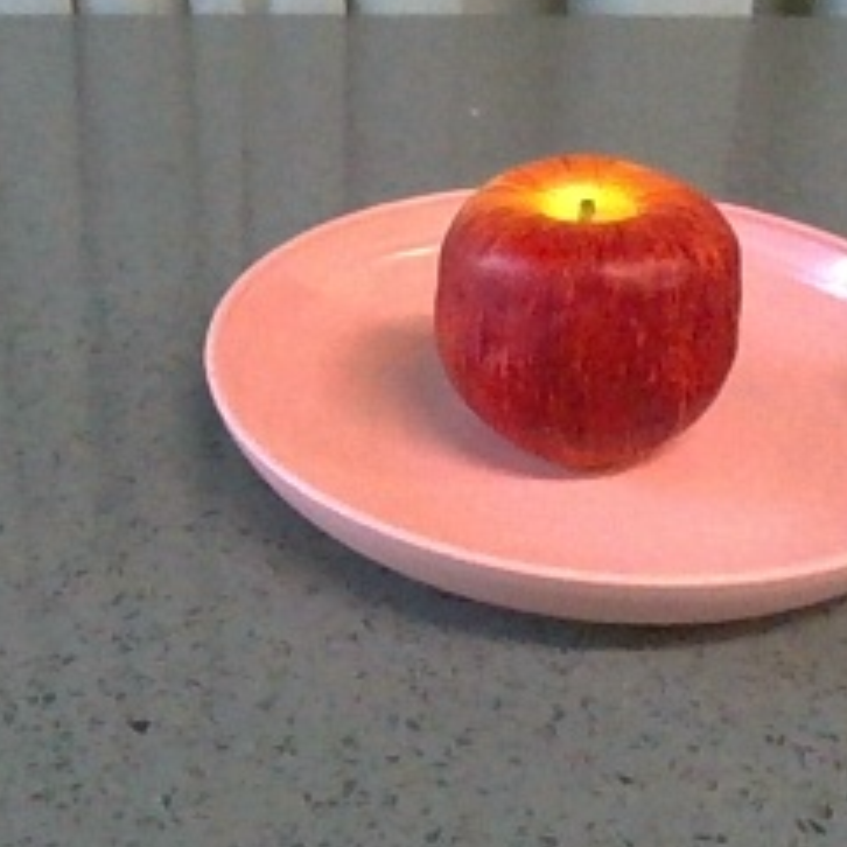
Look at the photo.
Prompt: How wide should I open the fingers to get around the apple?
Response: I'd put it at 68 mm.

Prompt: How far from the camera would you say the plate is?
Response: Maybe 331 mm.

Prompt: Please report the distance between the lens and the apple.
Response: Maybe 298 mm.

